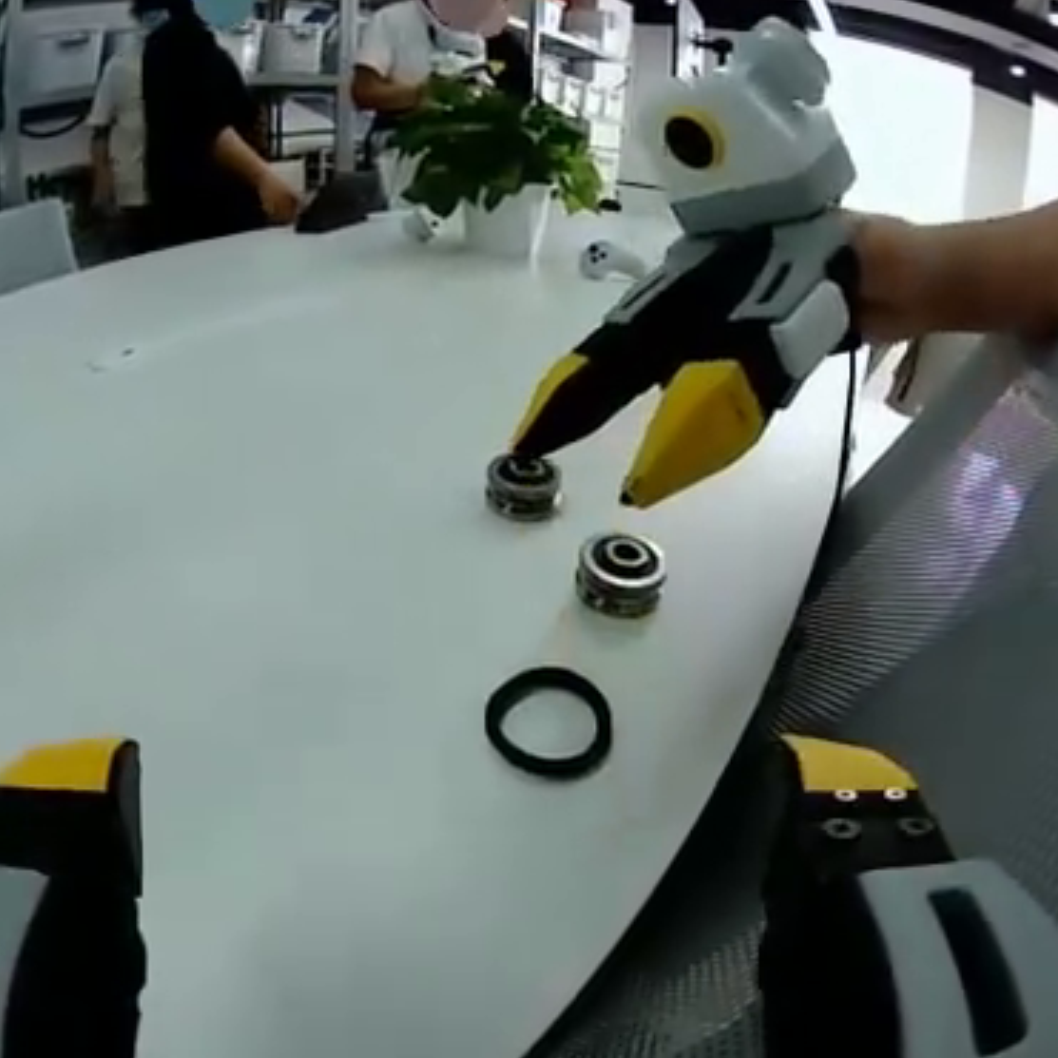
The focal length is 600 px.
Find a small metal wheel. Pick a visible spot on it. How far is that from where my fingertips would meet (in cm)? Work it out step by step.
Where the fingertips would meet: at (489, 758), depth ≈ 11.6 cm
Small metal wheel: at (620, 571), depth ≈ 26.0 cm
Forward = object depth - fingertip depth = 26.0 - 11.6 = 14.4 cm
Right of the fingertips ≈ 6.2 cm
Down from the fingertips ≈ -1.6 cm
Straight-line distance = √(forward² + right² + down²) = √(14.4² + 6.2² + (-1.6)²) = 15.8 cm
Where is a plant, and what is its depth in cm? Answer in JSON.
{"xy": [480, 138], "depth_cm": 81.8}
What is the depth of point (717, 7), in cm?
394.0
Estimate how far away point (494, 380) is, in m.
0.481
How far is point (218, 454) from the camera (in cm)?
36.1
